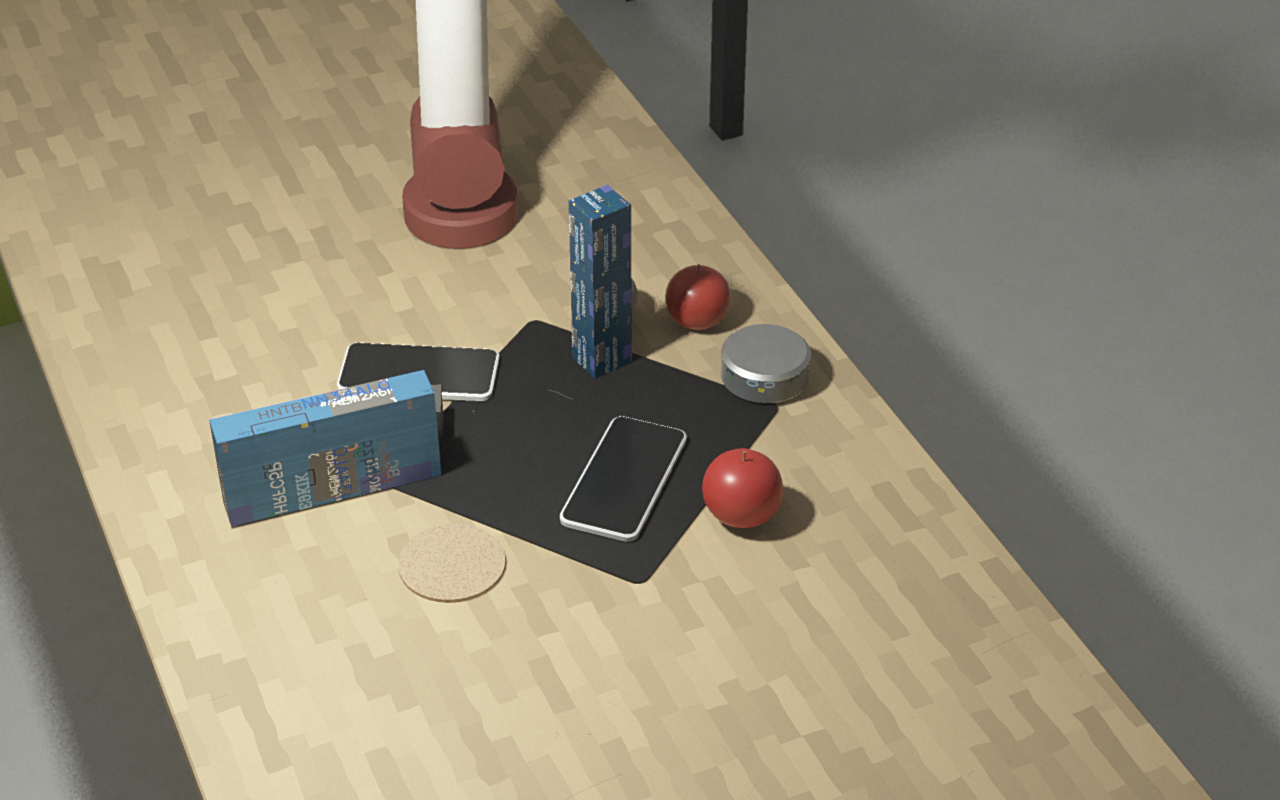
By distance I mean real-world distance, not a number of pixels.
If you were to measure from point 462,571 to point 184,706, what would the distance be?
264 mm

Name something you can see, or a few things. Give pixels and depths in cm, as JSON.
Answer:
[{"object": "can", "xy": [765, 363], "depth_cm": 202.6}, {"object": "box", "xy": [326, 447], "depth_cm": 189.0}]

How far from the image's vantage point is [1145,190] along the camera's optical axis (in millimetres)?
3415

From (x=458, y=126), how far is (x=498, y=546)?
1.592 feet

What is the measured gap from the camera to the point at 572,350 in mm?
2081

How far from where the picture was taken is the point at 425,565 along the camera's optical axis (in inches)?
73.60

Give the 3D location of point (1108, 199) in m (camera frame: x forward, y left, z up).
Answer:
(3.397, -0.737, 0.316)

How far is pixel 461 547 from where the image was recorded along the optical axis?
1886 millimetres

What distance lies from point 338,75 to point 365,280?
39.4 cm

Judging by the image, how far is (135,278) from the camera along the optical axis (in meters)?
2.188

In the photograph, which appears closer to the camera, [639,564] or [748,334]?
[639,564]

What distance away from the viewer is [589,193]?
1.973 m

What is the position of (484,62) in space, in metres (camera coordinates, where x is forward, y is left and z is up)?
(2.131, 0.154, 0.333)

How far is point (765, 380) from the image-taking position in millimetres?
2013

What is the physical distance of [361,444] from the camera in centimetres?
190.2

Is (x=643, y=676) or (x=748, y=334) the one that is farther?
(x=748, y=334)

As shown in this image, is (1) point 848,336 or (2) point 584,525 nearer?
(2) point 584,525

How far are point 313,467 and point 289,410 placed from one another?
58 millimetres
